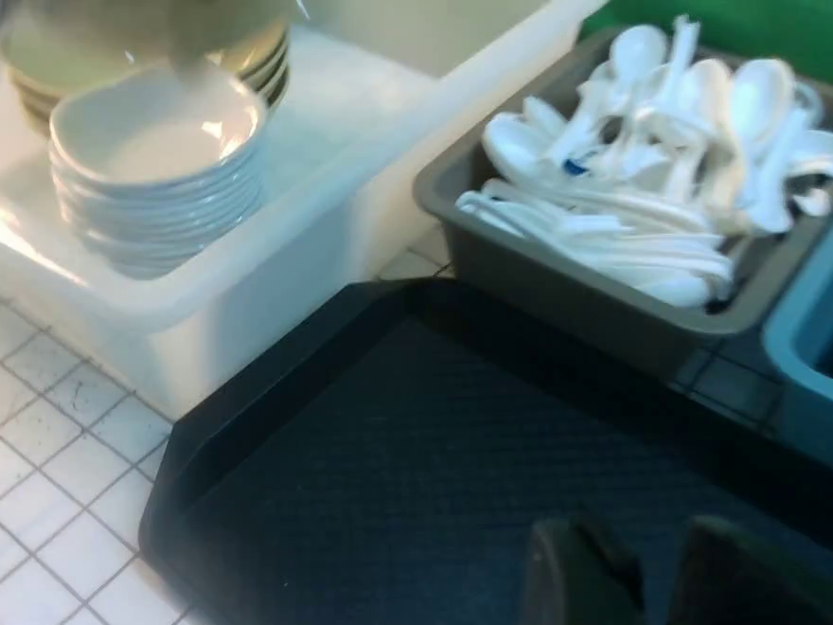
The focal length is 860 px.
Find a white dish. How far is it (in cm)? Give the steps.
Location: (146, 133)
Opposite edges: (56, 153), (264, 101)
Size in pixels = sqrt((264 - 56)^2 + (153 - 101)^2) = 214 px
Actual size ≈ 13.0 cm
Depth = focal length * actual size / size in pixels = 860 * 13.0 / 214 = 52.2 cm
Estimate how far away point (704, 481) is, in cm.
52.6
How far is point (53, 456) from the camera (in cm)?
55.5
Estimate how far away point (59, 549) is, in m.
0.510
